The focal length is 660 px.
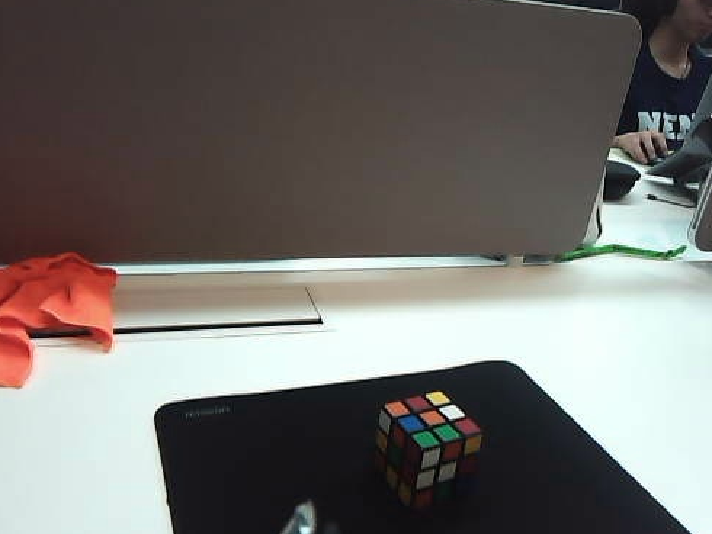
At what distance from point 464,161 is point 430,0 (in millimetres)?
195

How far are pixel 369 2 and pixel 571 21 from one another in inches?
9.87

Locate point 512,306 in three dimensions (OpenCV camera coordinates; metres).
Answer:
(0.195, 0.050, 0.817)

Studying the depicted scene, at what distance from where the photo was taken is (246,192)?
2.534ft

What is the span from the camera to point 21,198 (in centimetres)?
71.0

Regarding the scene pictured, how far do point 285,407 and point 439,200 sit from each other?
381 mm

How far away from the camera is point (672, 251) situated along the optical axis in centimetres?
103.9

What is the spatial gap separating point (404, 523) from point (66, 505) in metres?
0.23

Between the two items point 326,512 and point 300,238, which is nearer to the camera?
point 326,512

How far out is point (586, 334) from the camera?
0.77 m

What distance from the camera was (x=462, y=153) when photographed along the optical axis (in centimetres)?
82.5

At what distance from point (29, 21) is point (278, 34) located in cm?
23.4

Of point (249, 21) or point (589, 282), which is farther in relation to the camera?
point (589, 282)

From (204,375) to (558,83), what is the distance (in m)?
0.55

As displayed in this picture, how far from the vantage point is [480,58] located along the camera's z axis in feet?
2.54

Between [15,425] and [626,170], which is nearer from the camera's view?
[15,425]

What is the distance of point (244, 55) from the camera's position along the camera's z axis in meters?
0.70

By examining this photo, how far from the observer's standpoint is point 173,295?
2.466 feet

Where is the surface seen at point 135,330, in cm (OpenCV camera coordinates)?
(-22.3, 6.4, 67.7)

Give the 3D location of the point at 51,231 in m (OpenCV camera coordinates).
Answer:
(-0.331, -0.038, 0.734)

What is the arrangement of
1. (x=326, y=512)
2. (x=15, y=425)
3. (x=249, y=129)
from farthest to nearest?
(x=249, y=129), (x=15, y=425), (x=326, y=512)

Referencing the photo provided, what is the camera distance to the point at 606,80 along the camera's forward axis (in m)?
0.83

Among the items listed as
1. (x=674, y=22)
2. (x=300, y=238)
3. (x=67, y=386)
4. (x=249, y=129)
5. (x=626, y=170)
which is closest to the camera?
(x=67, y=386)
